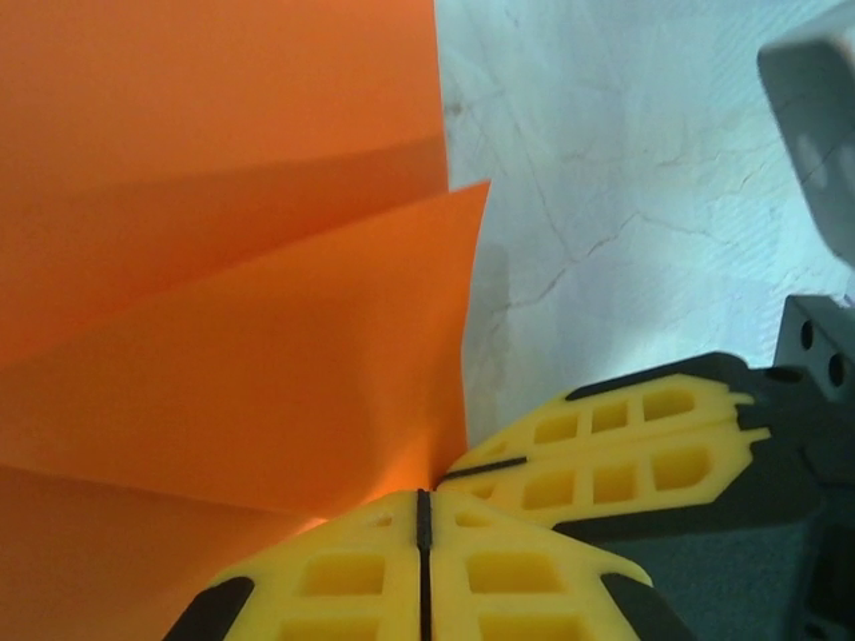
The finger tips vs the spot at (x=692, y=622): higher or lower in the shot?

Higher.

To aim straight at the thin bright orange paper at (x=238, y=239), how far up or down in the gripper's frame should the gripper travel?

2.0 inches up.

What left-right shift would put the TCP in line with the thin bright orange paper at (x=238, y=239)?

1.1 inches to the left.

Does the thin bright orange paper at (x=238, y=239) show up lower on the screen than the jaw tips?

No.

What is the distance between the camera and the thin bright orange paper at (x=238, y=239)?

About 3.0 inches.

